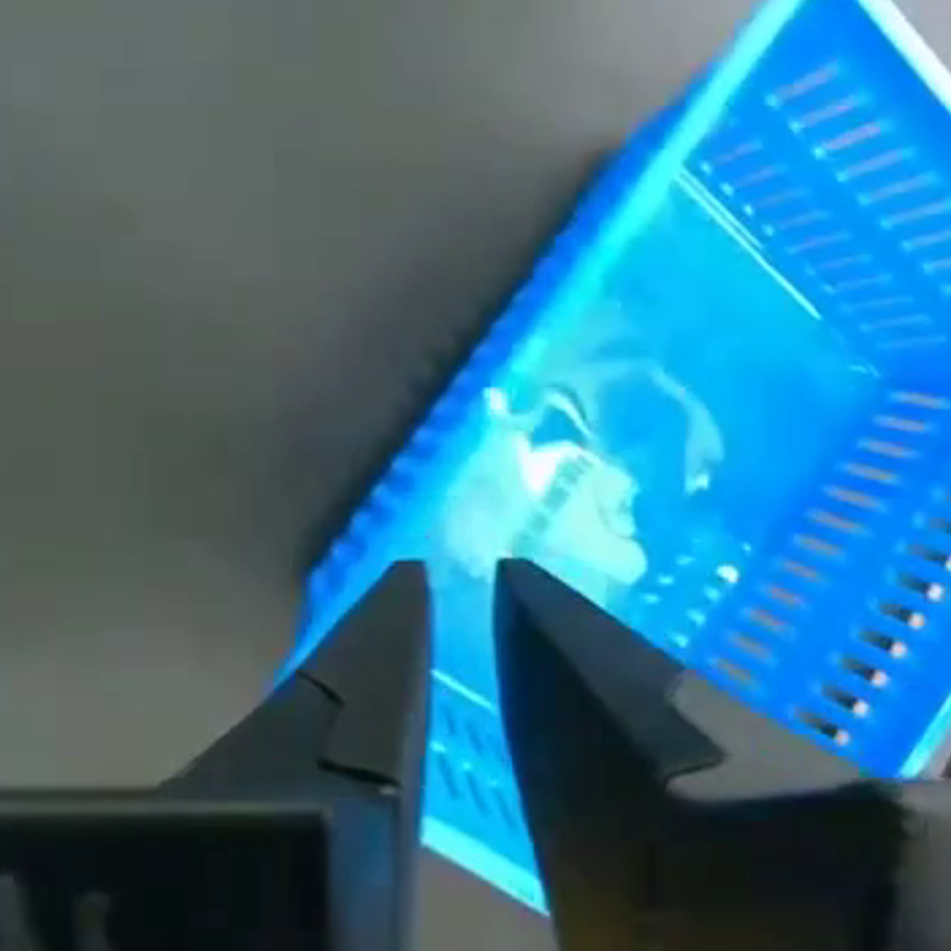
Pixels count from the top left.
Q1. The gripper tips — how far from the blue basket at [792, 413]?
A1. 12.4 centimeters.

